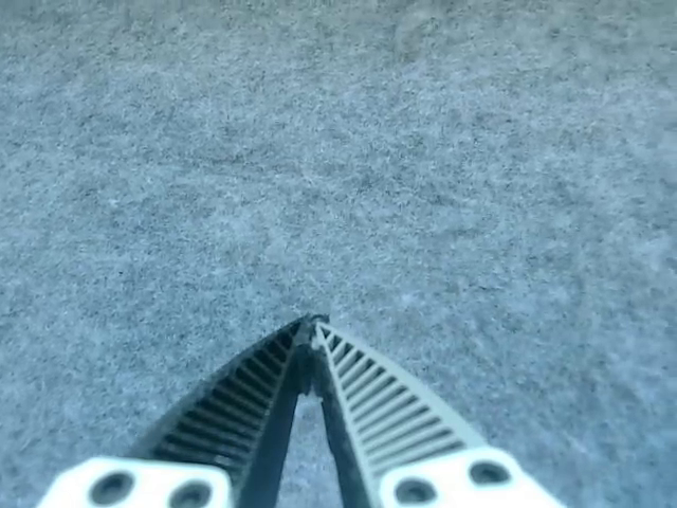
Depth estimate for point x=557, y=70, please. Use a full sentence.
The distance from the camera to point x=557, y=70 is 20.9 centimeters.
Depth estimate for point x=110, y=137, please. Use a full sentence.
The distance from the camera to point x=110, y=137 is 23.8 centimeters.
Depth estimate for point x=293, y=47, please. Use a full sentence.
The distance from the camera to point x=293, y=47 is 24.0 centimeters.
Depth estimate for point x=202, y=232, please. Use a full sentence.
The distance from the camera to point x=202, y=232 is 20.8 centimeters.
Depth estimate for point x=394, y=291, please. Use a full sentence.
The distance from the camera to point x=394, y=291 is 18.3 centimeters.
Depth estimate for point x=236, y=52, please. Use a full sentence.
The distance from the camera to point x=236, y=52 is 24.5 centimeters.
